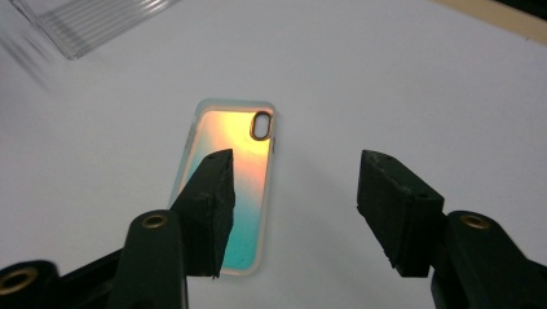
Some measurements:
1. closest to cam between pixel x=309, y=69 and pixel x=411, y=285?
pixel x=411, y=285
2. closest to cam between pixel x=499, y=177 and pixel x=526, y=57?
pixel x=499, y=177
3. closest to cam between pixel x=142, y=167 and pixel x=193, y=87?
pixel x=142, y=167
4. camera to pixel x=543, y=138 distance pls
Give it in cm. A rough figure will do.
25
5. Pixel x=193, y=87 to pixel x=499, y=177, how far (cm)? A rough figure will do.
29
